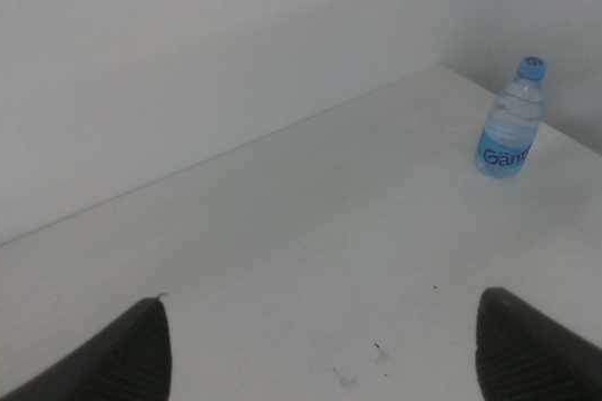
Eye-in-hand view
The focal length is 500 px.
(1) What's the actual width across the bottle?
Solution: 5.8 centimetres
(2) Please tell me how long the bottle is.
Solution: 16.2 centimetres
